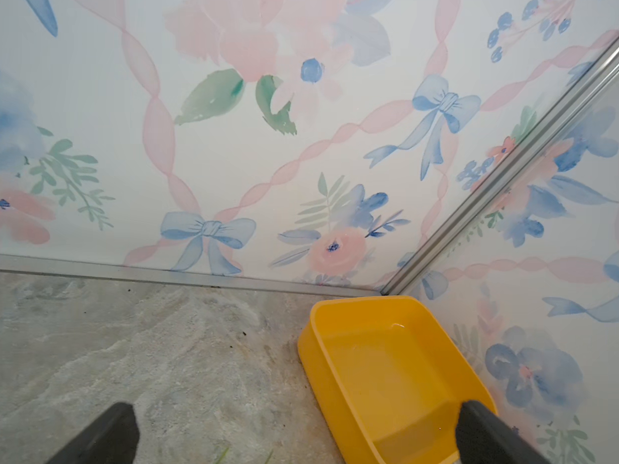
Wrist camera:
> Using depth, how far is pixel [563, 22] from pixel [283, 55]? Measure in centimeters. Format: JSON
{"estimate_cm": 43.7}
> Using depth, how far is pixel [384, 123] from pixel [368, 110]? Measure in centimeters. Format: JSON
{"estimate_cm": 4.0}
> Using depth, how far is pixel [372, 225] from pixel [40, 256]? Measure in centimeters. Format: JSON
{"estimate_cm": 53.1}
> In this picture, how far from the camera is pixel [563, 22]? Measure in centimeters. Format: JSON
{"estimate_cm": 50.2}
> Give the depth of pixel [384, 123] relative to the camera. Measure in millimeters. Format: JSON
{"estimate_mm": 505}
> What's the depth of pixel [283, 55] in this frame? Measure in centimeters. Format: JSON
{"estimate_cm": 38.0}
